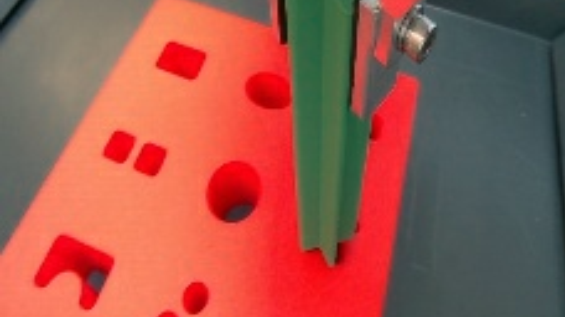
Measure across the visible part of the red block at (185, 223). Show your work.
Actual size ≈ 23.0 cm
Edge pixels: (50, 173), (382, 296)
Apparent size = √((382 - 50)² + (296 - 173)²) = 354 px
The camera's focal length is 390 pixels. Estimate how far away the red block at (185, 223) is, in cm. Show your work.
Depth = focal length × actual size / apparent size = 390 × 23.0 / 354 = 25.3 cm
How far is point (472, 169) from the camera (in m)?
0.336
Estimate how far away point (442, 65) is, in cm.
38.5
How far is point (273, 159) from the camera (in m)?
0.274
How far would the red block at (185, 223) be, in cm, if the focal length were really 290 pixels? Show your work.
Depth = focal length × actual size / apparent size = 290 × 23.0 / 354 = 18.8 cm
